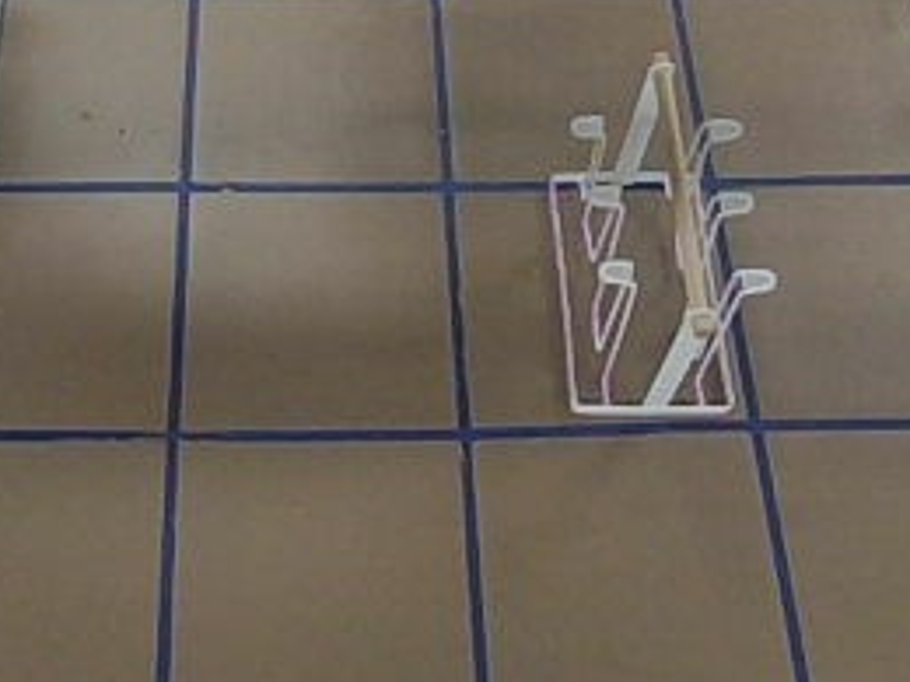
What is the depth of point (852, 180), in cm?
118.1
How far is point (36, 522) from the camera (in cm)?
102.9
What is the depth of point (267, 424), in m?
1.066
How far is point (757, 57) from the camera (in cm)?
125.5
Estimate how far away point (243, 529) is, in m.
1.026
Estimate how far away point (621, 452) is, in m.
1.053
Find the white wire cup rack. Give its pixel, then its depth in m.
(645, 309), 1.116 m
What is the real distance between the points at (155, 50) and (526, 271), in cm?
42.0
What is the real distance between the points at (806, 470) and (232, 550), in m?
0.467
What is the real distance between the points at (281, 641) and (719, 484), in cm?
37.2
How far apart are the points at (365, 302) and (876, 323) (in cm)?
43.9
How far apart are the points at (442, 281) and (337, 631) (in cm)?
31.7
